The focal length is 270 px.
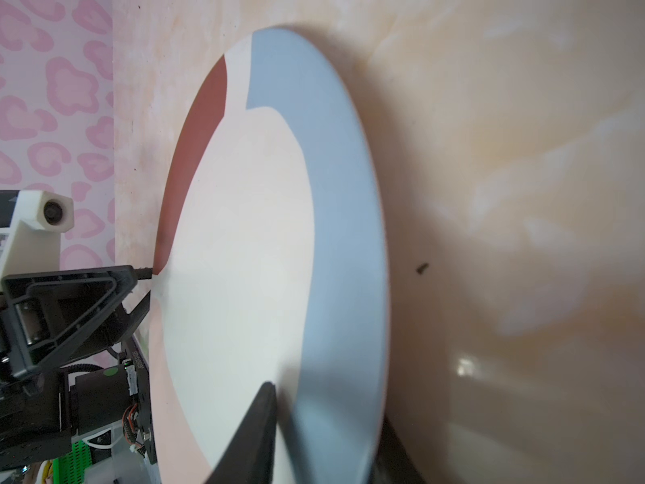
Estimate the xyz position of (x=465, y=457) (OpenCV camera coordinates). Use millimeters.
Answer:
(38, 54, 74)

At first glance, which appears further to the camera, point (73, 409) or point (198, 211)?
point (73, 409)

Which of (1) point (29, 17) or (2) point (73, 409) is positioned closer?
(2) point (73, 409)

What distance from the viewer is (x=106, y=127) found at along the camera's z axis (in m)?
0.534

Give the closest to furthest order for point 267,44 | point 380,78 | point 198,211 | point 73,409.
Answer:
point 380,78, point 267,44, point 198,211, point 73,409

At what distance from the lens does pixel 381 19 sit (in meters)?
0.086

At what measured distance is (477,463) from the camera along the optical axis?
0.072 m

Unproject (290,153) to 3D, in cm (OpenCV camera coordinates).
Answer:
(-1.2, -3.1, 10.3)

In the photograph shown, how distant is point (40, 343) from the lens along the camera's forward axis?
177 millimetres

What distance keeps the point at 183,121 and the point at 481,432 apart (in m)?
0.257

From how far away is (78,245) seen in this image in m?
0.534

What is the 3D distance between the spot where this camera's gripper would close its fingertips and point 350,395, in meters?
0.027

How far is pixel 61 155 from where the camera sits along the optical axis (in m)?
0.496

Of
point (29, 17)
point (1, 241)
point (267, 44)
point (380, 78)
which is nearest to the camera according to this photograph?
point (380, 78)

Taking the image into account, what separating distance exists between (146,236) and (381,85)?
1.091 ft

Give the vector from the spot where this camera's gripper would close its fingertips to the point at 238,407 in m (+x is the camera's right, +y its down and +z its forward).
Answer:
(-0.037, 0.024, 0.036)

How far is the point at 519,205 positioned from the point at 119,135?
554 millimetres

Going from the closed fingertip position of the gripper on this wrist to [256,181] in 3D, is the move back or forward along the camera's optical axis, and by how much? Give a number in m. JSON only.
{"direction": "forward", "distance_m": 0.027}

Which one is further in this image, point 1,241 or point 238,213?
point 1,241

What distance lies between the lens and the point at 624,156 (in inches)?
2.05

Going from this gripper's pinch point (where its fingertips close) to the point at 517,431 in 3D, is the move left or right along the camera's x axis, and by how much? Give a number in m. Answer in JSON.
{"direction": "right", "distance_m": 0.050}

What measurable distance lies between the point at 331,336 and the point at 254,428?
0.031m

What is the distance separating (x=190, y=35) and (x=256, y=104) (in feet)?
0.442

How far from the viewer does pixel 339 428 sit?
0.073 metres

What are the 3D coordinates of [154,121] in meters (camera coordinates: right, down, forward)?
(-0.180, -0.120, 0.284)

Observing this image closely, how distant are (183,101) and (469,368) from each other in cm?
25.1

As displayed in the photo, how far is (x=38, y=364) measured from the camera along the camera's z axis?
0.574 ft
